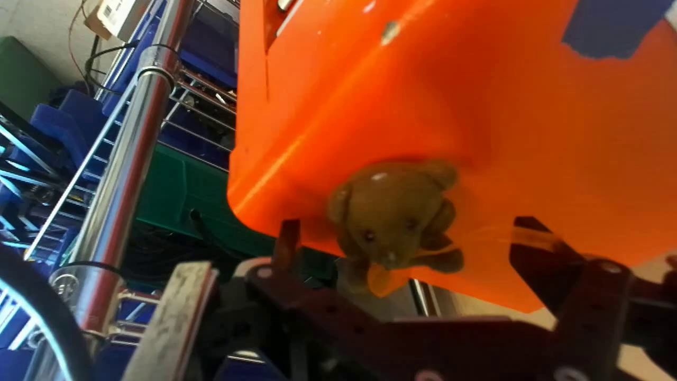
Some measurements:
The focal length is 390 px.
Operator: Tell me the distance from the viewpoint to the orange tool cabinet at pixel (529, 133). (Unit: centimetres) Roughly is fine.
Robot: 14 cm
Operator: Please estimate how far the spot at pixel (71, 262) lies from the orange tool cabinet at pixel (529, 133). (Unit: centimetres) Roughly is fine.
Robot: 22 cm
Operator: The spot at pixel (634, 234) — depth in centimetres? Roughly is fine.
Robot: 21 cm
Operator: Which one's further back, the spot at pixel (374, 273) or the spot at pixel (392, 64)?
Robot: the spot at pixel (374, 273)
Operator: depth of the spot at pixel (71, 262)
(Unit: centimetres) Roughly is fine.
Robot: 20 cm
Operator: Looking at this photo, what's the depth of the spot at pixel (240, 181) in centimetres? Roughly is fine.
Robot: 15 cm
Operator: How far does the camera sit from the spot at pixel (372, 196) in centimetres? Roughly is fine.
Robot: 14 cm
Operator: depth of the spot at pixel (423, 174)
(Unit: centimetres) Roughly is fine.
Robot: 14 cm
